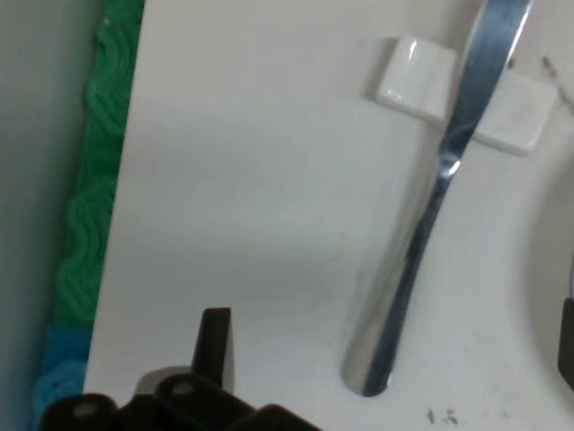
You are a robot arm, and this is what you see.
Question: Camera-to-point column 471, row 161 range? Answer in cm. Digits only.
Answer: 34.5

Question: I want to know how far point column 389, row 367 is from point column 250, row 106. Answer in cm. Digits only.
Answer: 14.2

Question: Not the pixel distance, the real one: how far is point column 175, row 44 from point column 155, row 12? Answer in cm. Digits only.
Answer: 1.9

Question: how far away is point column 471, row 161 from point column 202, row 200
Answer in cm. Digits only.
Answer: 12.9

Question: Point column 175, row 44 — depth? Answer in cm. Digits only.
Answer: 37.0

